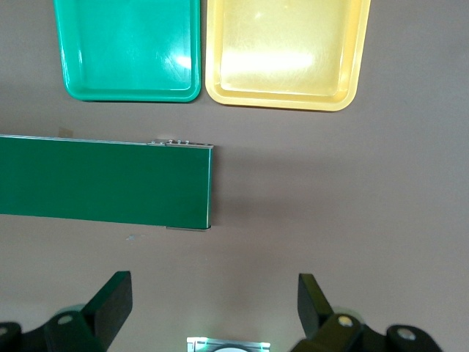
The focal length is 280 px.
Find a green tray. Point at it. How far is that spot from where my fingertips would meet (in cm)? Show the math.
Where the fingertips would meet: at (217, 280), depth ≈ 16.4 cm
Green tray: at (133, 52), depth ≈ 51.8 cm
Forward = object depth − fingertip depth = 51.8 − 16.4 = 35.4 cm
Right of the fingertips ≈ -17.9 cm
Down from the fingertips ≈ -28.9 cm
Total distance = √(forward² + right² + down²) = √(35.4² + (-17.9)² + (-28.9)²) = 49.1 cm
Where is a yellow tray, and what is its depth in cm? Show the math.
Position in the image: (285, 52)
Edges: (206, 55), (362, 55)
Span in the image = 362 − 206 = 156 px
Physical span ≈ 26.8 cm
Depth = focal length × physical span ÷ span in the image = 280 × 26.8 ÷ 156 = 48.1 cm
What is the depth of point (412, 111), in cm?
51.8
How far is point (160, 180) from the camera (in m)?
0.506
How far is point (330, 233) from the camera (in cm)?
58.8
